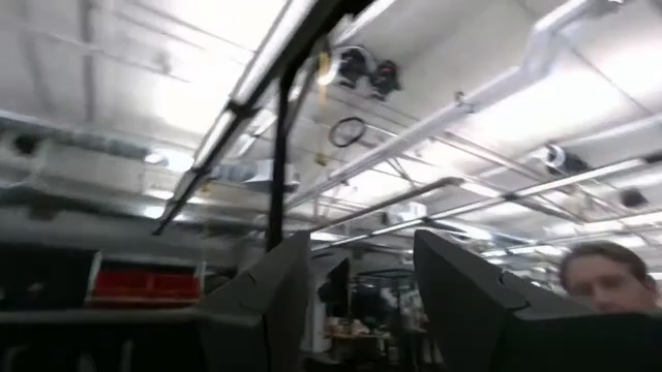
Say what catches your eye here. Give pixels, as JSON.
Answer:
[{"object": "person", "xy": [606, 274]}]

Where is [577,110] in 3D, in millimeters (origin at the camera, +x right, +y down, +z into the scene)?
(1847, -601, 2511)

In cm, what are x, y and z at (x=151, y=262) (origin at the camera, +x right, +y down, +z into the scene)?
(-232.4, 94.1, 424.0)

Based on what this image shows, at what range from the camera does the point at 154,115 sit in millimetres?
2895

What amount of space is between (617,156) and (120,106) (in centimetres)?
435.4

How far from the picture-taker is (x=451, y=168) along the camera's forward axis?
3.538 meters

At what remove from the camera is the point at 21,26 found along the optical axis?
2.160m

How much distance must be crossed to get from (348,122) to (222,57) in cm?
108.8

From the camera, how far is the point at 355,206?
448.7cm

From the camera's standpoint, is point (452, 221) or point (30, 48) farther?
point (452, 221)

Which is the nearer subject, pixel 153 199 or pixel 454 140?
pixel 454 140

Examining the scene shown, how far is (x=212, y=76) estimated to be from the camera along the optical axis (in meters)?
2.425

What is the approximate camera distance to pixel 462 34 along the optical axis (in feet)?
6.397

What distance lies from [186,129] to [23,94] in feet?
4.297

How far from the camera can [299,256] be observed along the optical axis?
8.4cm

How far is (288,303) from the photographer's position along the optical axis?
73 mm

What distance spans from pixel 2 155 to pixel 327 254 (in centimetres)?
362.5
